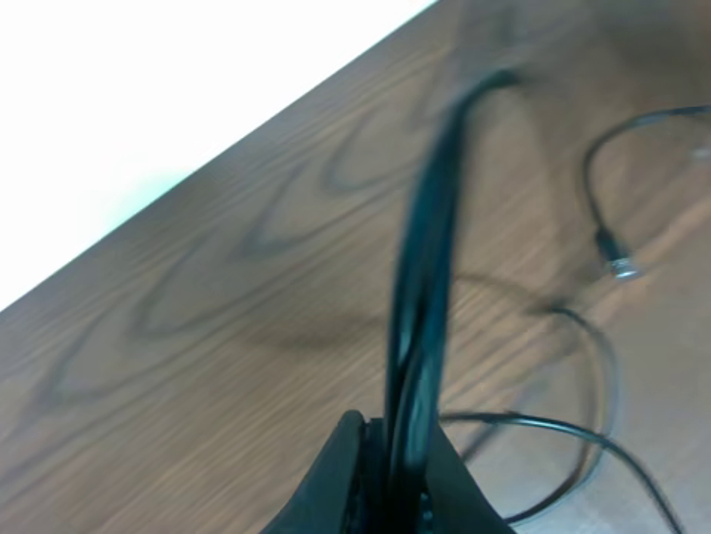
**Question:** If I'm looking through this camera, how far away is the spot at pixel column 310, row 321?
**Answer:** 397mm

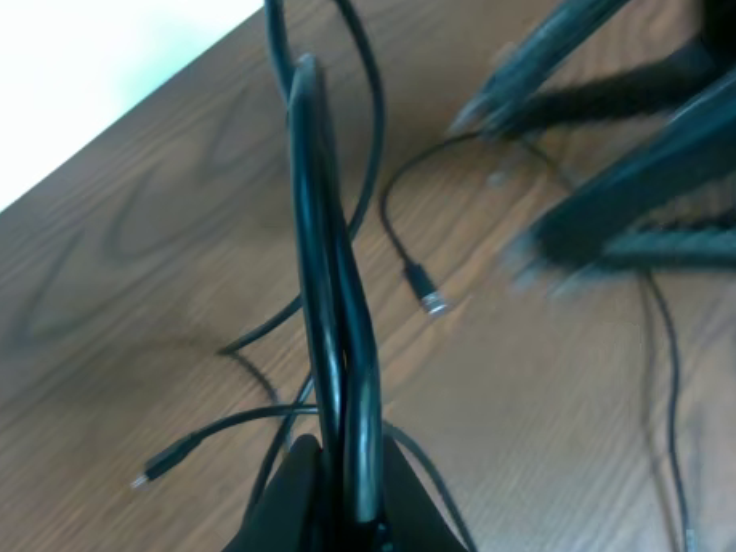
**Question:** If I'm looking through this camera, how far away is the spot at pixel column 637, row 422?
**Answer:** 385mm

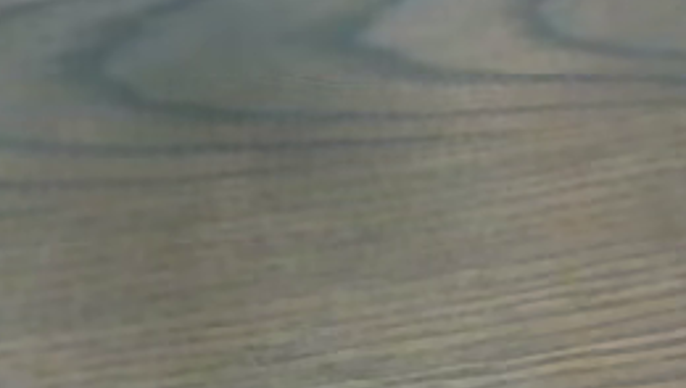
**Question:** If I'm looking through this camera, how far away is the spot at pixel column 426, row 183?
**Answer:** 370mm

